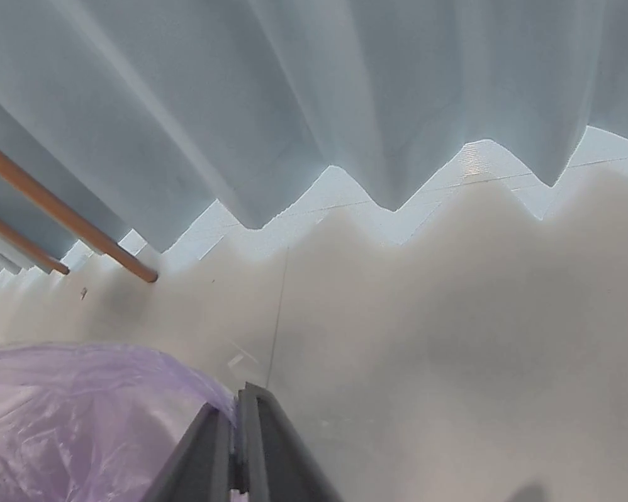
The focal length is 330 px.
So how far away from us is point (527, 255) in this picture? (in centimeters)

36.2 cm

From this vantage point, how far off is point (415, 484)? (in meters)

0.275 m

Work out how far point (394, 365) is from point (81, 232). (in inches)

18.6 in

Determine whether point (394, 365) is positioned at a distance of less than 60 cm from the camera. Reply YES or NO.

YES

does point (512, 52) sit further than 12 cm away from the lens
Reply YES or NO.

YES

